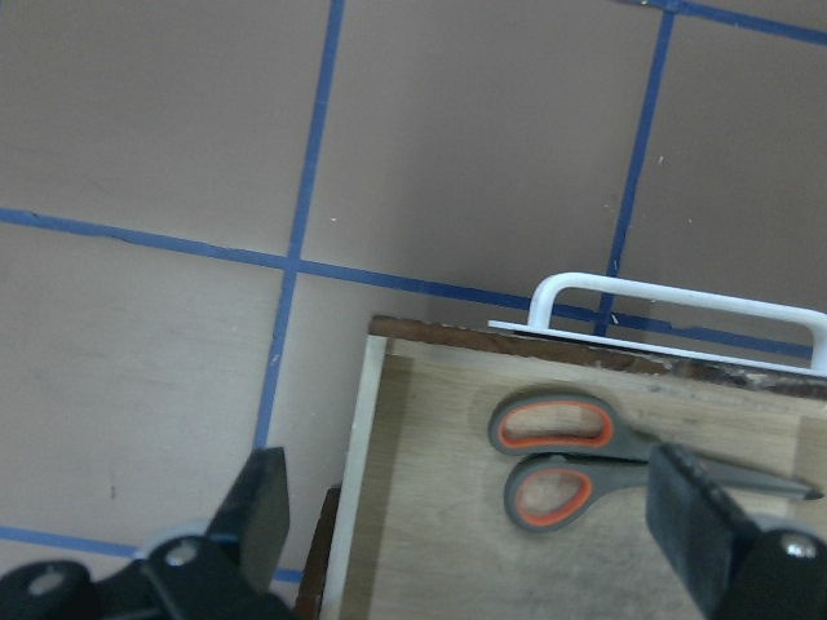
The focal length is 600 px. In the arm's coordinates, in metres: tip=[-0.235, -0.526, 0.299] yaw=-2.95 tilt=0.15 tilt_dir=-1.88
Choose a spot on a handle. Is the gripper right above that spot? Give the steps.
Handle: at (544, 296)
Where the gripper would land: (433, 364)
Error right in the image: about 0.056 m
Error up in the image: about 0.033 m
Image right, in the arm's axes = (cos(yaw), sin(yaw)) = (cos(-2.95), sin(-2.95)) = (-0.982, -0.190)
Image up, in the arm's axes = (-sin(yaw), cos(yaw)) = (0.190, -0.982)
Move = error right * image right + error up * image up = 0.056 * (-0.982, -0.190) + 0.033 * (0.190, -0.982) = (-0.049, -0.043) m
Target = tip + move = (-0.235, -0.526) + (-0.049, -0.043) = (-0.284, -0.569) m
Length of the move = sqrt((-0.049)^2 + (-0.043)^2) = 0.065 m
Lined up (within 0.02 m)? 0.065 >= 0.02, so no
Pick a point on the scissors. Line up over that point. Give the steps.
Scissors: at (587, 452)
Where the gripper would land: (433, 364)
Error right in the image: about 0.087 m
Error up in the image: about -0.056 m
Image right, in the arm's axes = (cos(yaw), sin(yaw)) = (cos(-2.95), sin(-2.95)) = (-0.982, -0.190)
Image up, in the arm's axes = (-sin(yaw), cos(yaw)) = (0.190, -0.982)
Move = error right * image right + error up * image up = 0.087 * (-0.982, -0.190) + (-0.056) * (0.190, -0.982) = (-0.096, 0.038) m
Target = tip + move = (-0.235, -0.526) + (-0.096, 0.038) = (-0.331, -0.488) m
Length of the move = sqrt((-0.096)^2 + 0.038^2) = 0.103 m
Already lined up (within 0.02 m)? 0.103 >= 0.02, so no
